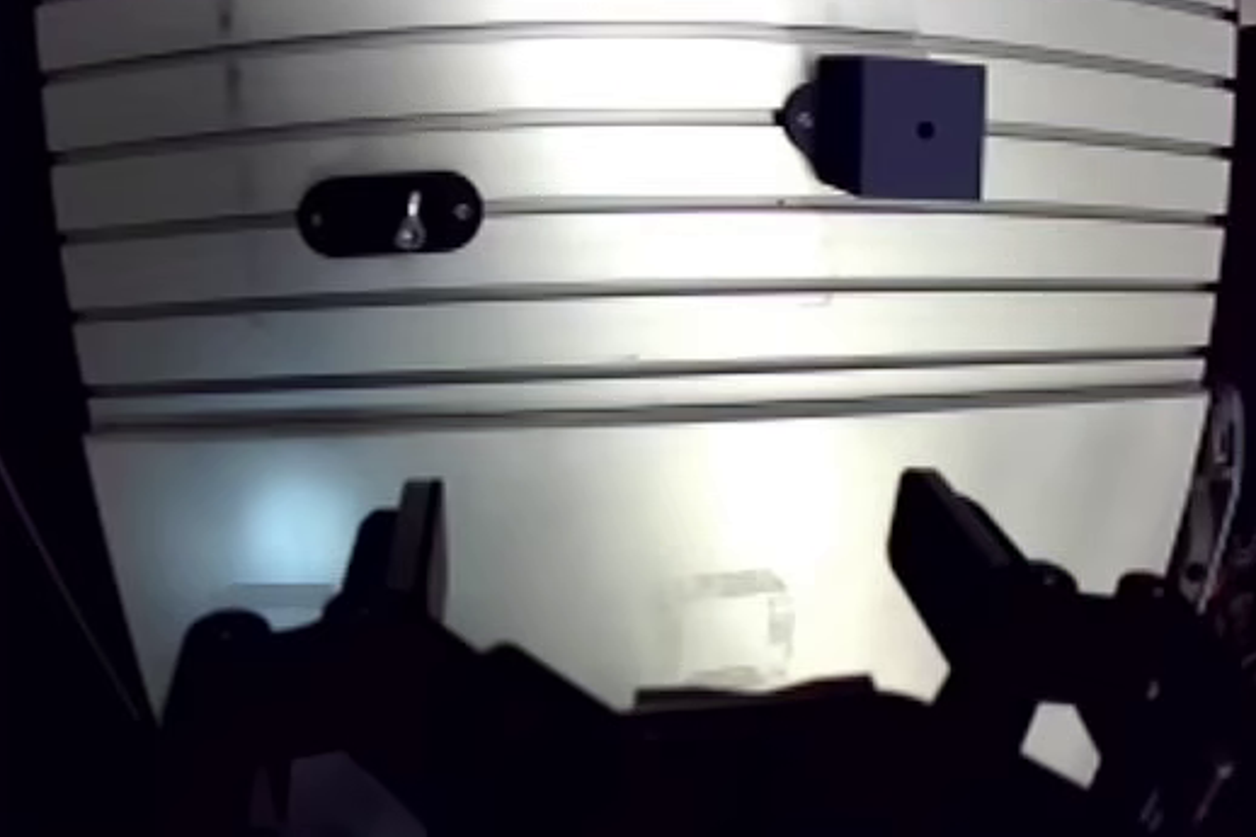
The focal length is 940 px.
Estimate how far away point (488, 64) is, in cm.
49.3
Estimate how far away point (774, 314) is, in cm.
54.4
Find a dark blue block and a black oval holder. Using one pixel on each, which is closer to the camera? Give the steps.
Dark blue block: pixel (903, 127), depth: about 43.6 cm
Black oval holder: pixel (391, 217), depth: about 50.5 cm
Depths: 43.6 < 50.5
Closer: dark blue block
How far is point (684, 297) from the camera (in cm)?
54.0
